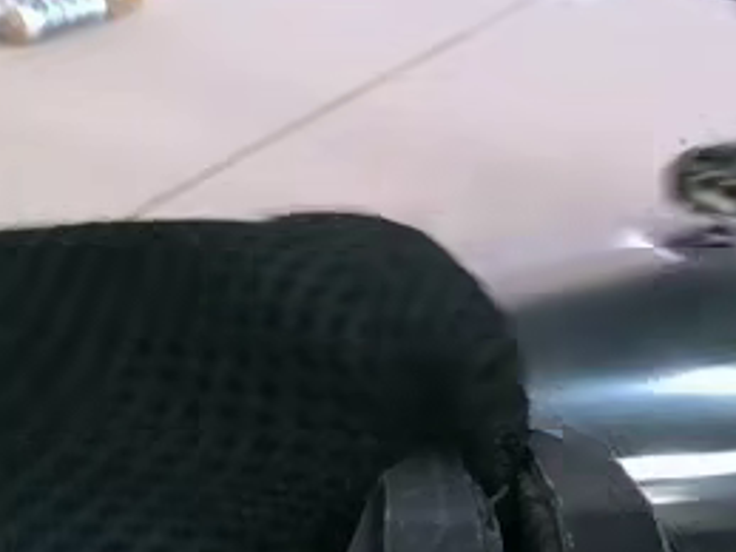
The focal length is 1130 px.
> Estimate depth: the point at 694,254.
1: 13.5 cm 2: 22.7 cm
1
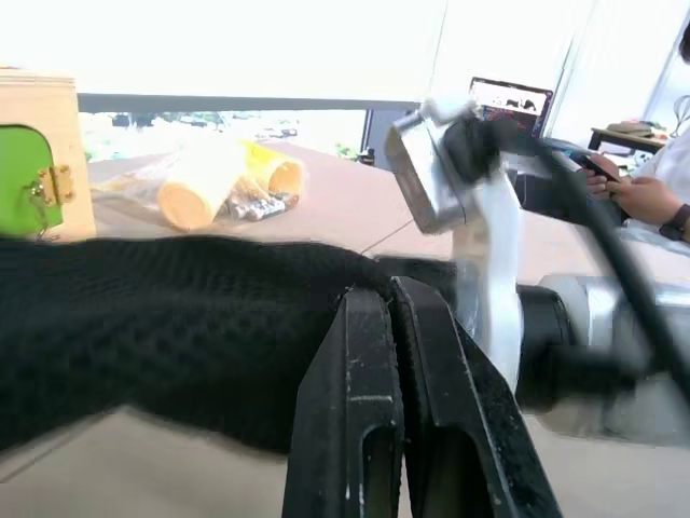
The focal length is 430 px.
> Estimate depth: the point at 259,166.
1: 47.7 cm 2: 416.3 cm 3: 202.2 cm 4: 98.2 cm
1
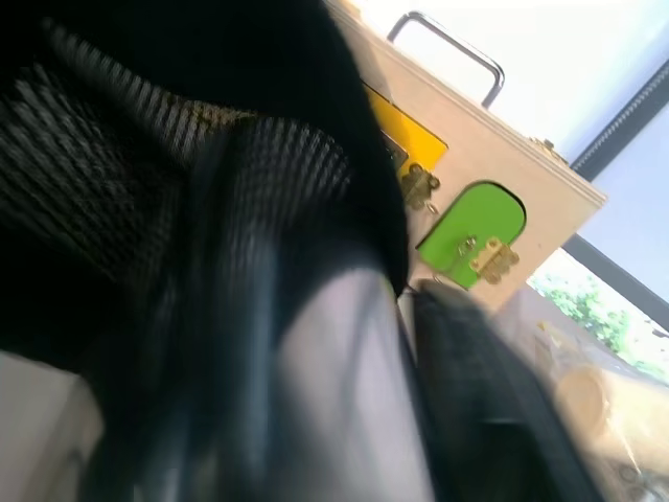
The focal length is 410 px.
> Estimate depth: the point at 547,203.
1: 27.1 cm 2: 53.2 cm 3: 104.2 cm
1
